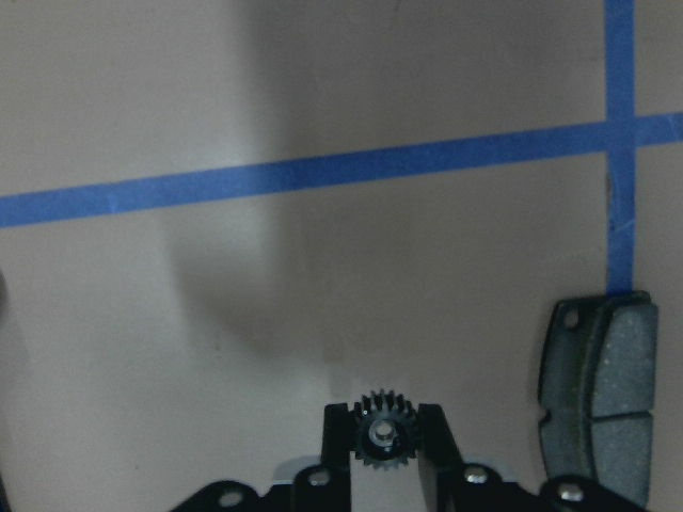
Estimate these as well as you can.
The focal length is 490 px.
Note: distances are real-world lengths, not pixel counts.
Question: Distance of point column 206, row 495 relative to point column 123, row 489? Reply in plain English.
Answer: The straight-line distance between point column 123, row 489 and point column 206, row 495 is 9.7 centimetres.

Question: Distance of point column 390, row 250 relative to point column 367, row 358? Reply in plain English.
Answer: The straight-line distance between point column 367, row 358 and point column 390, row 250 is 4.0 centimetres.

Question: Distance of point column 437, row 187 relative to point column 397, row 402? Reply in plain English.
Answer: The straight-line distance between point column 397, row 402 and point column 437, row 187 is 6.9 centimetres.

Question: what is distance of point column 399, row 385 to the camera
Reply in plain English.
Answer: The image puts point column 399, row 385 at a depth of 17.9 centimetres.

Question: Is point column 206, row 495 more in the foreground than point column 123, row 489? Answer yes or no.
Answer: Yes

